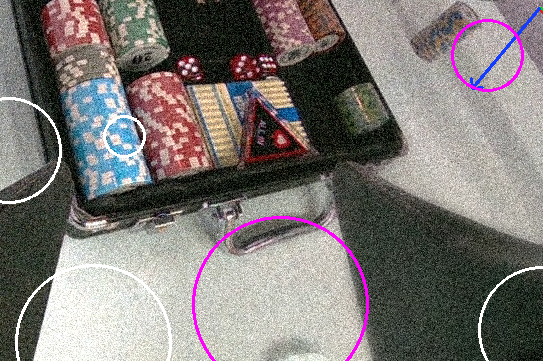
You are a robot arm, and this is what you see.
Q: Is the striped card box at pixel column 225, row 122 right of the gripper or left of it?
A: right
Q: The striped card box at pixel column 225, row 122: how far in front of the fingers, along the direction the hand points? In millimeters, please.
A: 122 mm
